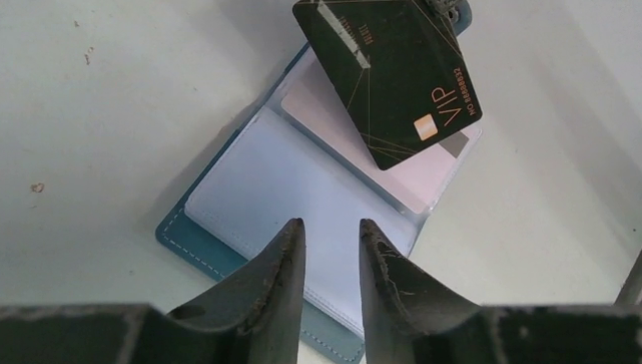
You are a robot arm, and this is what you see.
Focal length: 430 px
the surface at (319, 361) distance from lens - 18.9 cm
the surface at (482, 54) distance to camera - 27.4 cm
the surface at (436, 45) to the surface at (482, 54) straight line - 12.1 cm
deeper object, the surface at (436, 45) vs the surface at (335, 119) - The surface at (335, 119)
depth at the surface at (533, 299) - 24.3 cm
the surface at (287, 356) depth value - 8.8 cm
